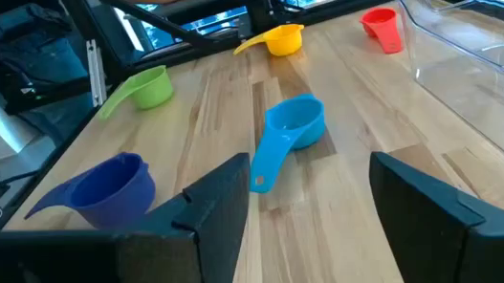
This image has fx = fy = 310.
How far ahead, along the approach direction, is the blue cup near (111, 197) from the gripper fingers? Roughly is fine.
6 in in the pointing direction.

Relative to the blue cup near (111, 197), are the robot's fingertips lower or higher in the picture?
The robot's fingertips are higher in the picture.

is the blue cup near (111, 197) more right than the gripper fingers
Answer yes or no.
No.

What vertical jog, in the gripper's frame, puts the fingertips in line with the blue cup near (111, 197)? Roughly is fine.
Go 5 in down.

